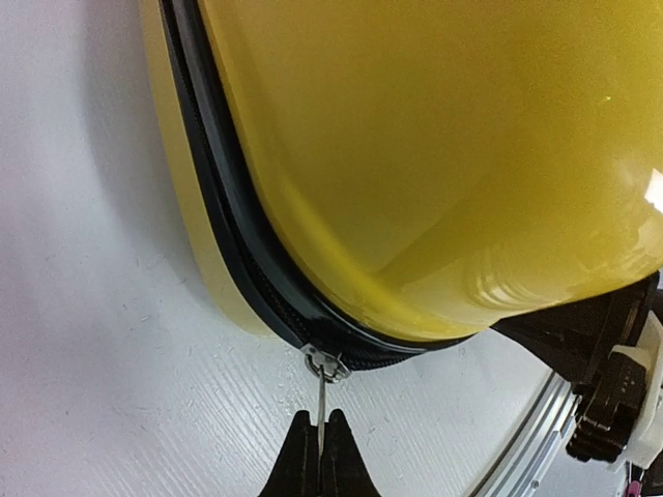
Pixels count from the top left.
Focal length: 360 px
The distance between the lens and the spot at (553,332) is 169 mm.
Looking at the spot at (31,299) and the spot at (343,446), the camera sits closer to the spot at (343,446).
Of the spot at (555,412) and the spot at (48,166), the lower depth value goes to the spot at (48,166).
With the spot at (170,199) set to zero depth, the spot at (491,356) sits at 113 mm.
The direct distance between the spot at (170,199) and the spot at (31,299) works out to 109 mm.
